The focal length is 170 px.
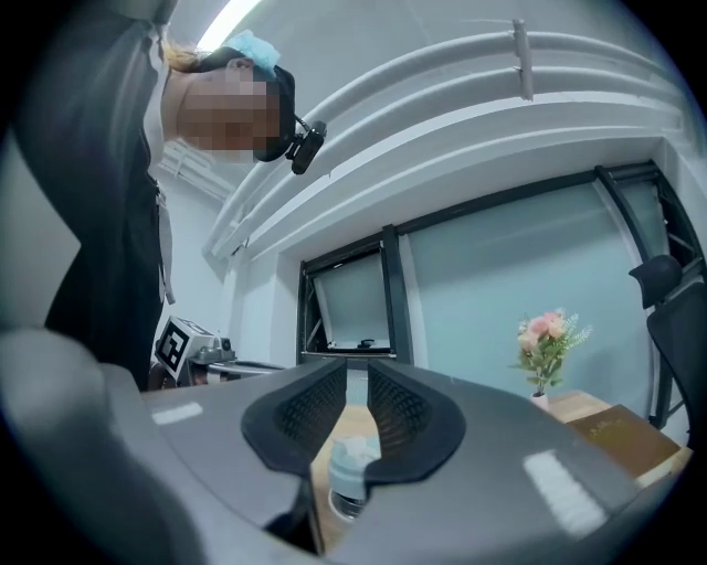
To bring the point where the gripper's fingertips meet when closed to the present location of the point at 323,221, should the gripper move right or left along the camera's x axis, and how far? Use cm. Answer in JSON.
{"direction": "left", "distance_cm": 23.6}

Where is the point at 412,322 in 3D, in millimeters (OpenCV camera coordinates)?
(340, 244, 970)

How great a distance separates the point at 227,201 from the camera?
60.46 inches

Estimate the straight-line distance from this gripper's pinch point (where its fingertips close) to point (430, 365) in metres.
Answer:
0.970

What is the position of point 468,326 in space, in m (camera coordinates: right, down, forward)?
(0.617, 0.239, 0.801)

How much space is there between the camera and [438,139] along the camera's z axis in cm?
70.0

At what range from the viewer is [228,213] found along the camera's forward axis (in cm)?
109.8

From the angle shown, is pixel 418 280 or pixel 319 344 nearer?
pixel 418 280

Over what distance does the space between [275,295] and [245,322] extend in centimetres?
59.9

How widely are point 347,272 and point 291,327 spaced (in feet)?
2.245

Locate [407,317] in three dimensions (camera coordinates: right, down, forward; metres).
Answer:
(0.293, 0.201, 0.934)

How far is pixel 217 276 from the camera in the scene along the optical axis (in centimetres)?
173.3

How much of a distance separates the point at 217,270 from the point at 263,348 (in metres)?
1.341

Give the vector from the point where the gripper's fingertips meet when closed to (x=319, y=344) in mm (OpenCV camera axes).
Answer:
(-337, 530, 1380)

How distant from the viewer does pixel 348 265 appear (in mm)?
1447

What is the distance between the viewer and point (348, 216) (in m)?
1.027

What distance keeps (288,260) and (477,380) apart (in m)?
1.655

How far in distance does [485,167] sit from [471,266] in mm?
554

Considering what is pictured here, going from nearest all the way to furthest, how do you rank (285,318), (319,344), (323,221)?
(323,221), (285,318), (319,344)

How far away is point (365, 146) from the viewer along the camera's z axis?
2.442 ft

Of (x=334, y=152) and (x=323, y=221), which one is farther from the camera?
(x=323, y=221)

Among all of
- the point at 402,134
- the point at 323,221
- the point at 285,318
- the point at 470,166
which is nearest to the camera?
the point at 470,166

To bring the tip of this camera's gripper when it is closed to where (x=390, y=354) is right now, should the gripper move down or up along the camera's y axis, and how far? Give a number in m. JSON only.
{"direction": "down", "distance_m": 0.371}

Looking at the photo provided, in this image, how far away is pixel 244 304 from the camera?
1623 mm

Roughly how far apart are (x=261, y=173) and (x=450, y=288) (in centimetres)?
134.4

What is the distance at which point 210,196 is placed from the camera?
1.708 metres
